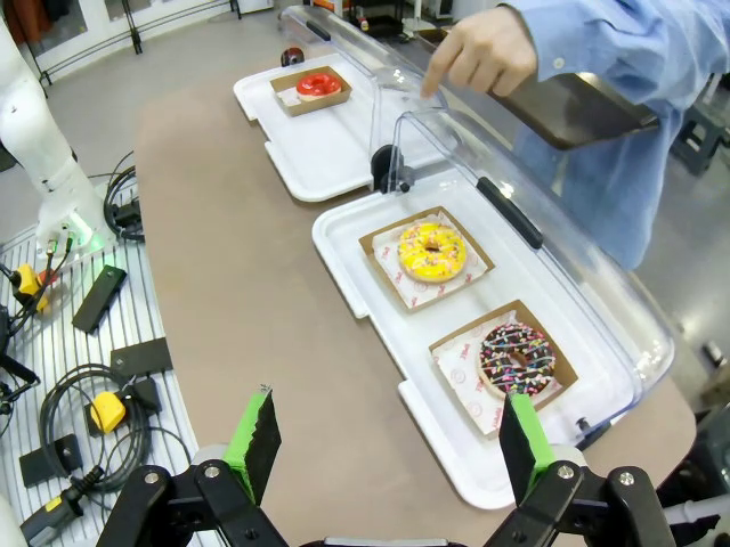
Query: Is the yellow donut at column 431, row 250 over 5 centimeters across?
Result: yes
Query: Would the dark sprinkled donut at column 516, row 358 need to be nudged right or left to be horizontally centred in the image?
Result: left
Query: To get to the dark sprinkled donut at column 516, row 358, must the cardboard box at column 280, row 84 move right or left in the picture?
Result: right
